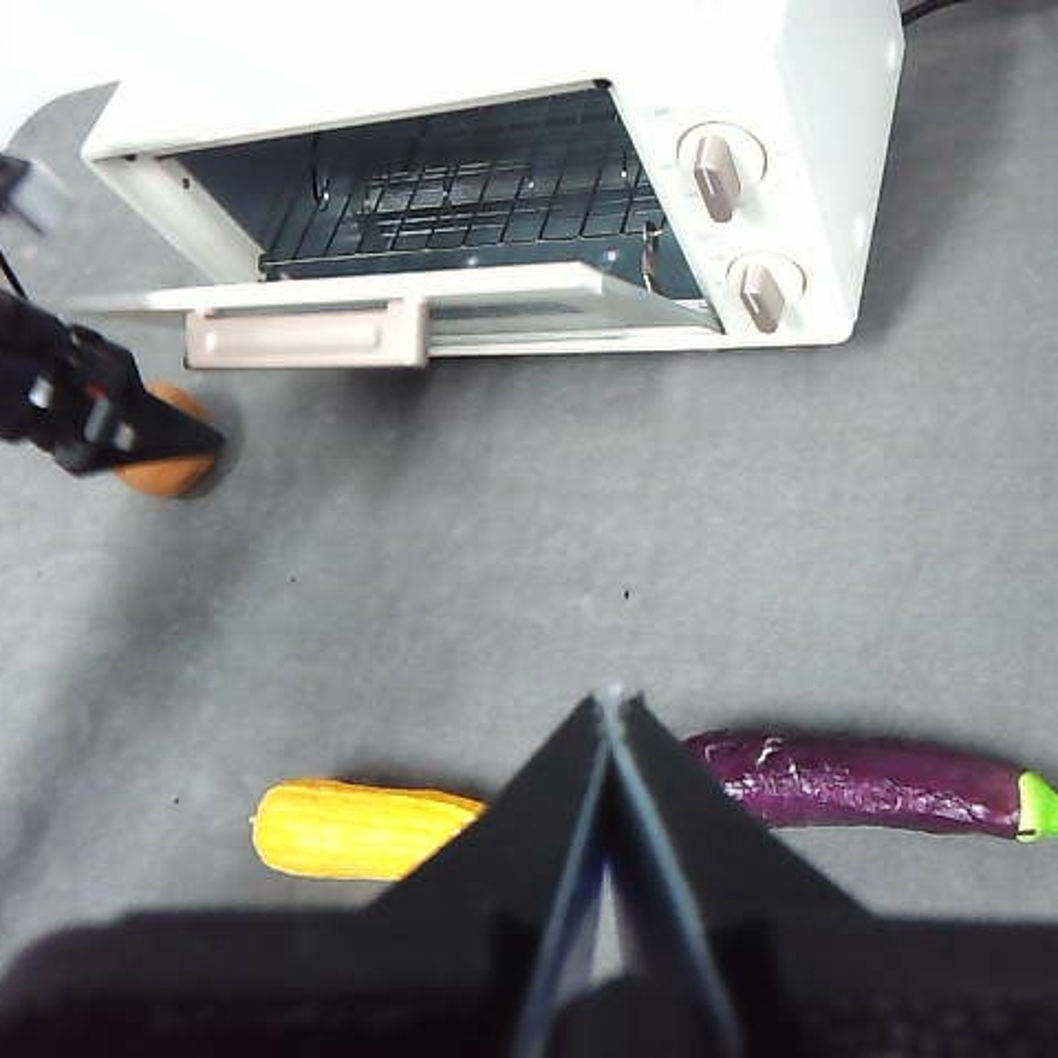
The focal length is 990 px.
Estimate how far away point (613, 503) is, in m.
0.532
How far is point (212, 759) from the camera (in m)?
0.549
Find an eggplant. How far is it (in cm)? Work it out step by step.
Pixel: (801, 781)
Edges: (891, 826), (896, 742)
Span in the image = sqrt((896 - 891)**2 + (826 - 742)**2) = 84 px
Physical span ~ 3.2 cm
Depth = focal length * physical span / span in the image = 990 * 3.2 / 84 = 37.7 cm
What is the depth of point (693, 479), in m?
0.522
